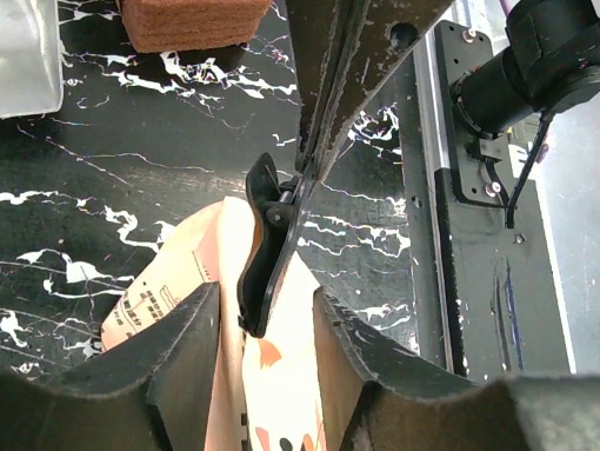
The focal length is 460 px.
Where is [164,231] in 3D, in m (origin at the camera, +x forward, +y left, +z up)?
(0.307, 0.092, -0.004)

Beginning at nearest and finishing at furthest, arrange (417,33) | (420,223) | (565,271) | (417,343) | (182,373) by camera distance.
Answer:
(182,373) → (417,33) → (417,343) → (420,223) → (565,271)

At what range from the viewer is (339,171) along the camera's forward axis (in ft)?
1.263

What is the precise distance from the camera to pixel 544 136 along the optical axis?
0.396 meters

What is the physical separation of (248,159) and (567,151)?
375mm

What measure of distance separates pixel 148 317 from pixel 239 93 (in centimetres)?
22.3

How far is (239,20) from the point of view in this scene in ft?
1.128

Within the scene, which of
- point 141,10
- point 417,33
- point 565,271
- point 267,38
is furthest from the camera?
point 565,271

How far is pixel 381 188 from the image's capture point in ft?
1.309

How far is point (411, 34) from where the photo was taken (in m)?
0.120

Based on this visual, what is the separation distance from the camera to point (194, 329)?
101 mm

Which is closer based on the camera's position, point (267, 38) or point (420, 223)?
point (267, 38)

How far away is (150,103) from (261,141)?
8.8 centimetres

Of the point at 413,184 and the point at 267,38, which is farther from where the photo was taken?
the point at 413,184

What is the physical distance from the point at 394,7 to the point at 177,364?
0.095 m

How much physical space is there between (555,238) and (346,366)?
0.456 m

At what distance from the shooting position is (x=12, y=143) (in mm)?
281

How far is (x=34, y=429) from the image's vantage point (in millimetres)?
40

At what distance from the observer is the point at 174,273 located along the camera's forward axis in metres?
0.190

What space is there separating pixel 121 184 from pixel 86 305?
0.275ft

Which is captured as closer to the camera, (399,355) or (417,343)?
(399,355)

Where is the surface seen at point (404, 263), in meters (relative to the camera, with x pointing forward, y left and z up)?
(0.386, -0.086, -0.031)

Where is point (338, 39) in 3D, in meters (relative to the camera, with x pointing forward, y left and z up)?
(0.129, -0.011, 0.052)
